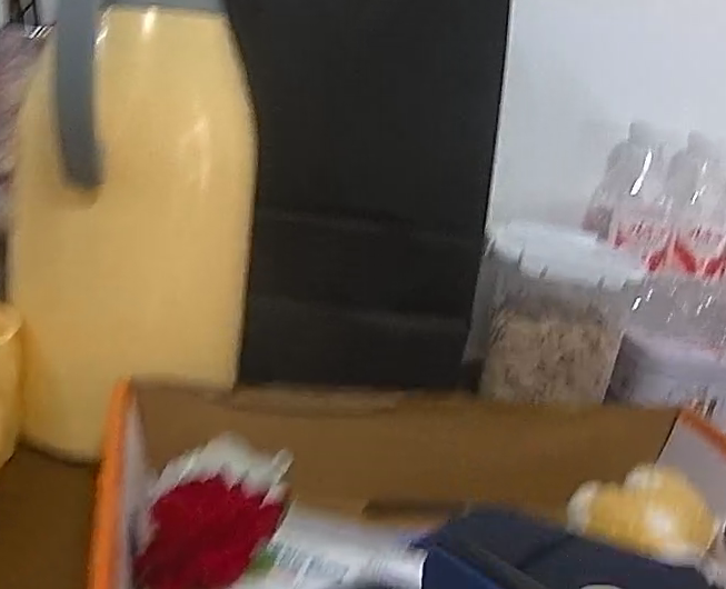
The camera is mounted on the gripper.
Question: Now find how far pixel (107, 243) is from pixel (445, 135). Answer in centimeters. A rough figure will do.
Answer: About 26 cm, straight-line.

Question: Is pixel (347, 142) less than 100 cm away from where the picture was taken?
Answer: Yep.

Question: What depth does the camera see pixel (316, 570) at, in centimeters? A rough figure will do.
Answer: 30 cm.

